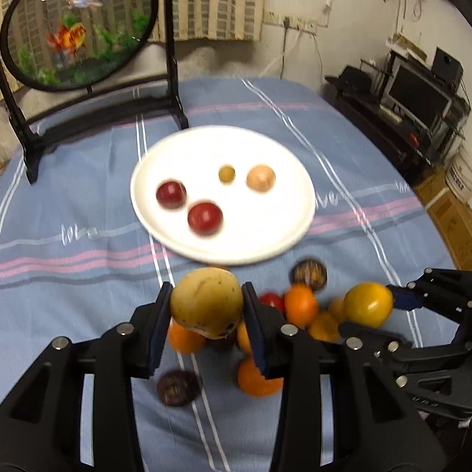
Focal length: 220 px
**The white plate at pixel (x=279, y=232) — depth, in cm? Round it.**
Looks like 27cm.

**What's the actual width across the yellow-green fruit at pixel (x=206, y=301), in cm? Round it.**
Somewhere near 4cm.

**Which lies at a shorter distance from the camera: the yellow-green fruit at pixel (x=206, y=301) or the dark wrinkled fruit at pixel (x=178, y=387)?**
The yellow-green fruit is the nearer one.

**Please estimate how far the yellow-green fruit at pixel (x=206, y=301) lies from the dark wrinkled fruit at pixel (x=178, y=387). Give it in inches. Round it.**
Just about 5in.

